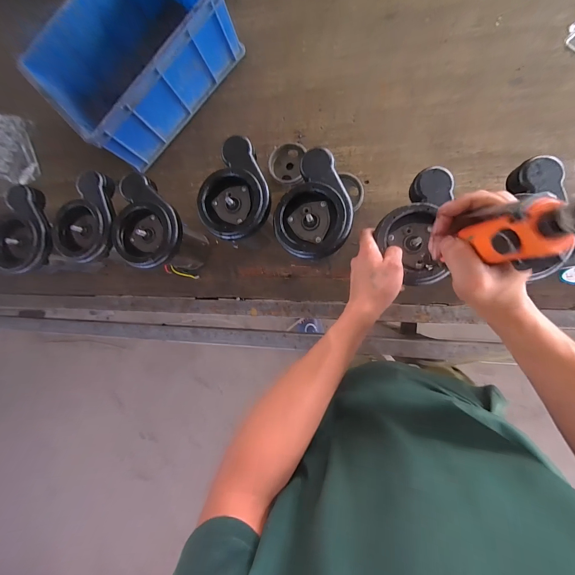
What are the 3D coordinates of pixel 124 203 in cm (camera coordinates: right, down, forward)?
(-32.2, -16.7, 53.9)

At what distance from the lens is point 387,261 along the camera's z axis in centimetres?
35.9

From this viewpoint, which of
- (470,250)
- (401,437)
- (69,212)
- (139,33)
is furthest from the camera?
(139,33)

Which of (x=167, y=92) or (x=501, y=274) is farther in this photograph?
(x=167, y=92)

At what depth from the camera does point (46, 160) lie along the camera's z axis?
0.893 metres

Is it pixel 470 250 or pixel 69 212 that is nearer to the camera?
pixel 470 250

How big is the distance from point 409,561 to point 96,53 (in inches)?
41.32

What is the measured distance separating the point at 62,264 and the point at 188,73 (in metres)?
0.546

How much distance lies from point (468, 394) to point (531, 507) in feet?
0.729

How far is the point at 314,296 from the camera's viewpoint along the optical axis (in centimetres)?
60.0

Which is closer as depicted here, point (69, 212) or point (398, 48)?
point (69, 212)

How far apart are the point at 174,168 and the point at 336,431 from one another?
682 millimetres

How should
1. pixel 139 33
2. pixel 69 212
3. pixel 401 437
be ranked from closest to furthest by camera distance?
pixel 401 437, pixel 69 212, pixel 139 33

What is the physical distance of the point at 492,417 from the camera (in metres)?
0.332

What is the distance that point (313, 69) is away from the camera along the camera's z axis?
2.056 ft

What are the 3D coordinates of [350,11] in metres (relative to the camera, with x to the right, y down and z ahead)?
(0.141, -0.613, 0.606)

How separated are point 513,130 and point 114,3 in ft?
3.127

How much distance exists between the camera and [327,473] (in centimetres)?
28.6

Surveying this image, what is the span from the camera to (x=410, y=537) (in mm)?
199

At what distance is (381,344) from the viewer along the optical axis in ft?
1.863

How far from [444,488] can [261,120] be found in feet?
2.384

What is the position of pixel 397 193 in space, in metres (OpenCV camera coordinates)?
(0.228, -0.196, 0.568)

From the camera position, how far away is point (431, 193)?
0.393 m
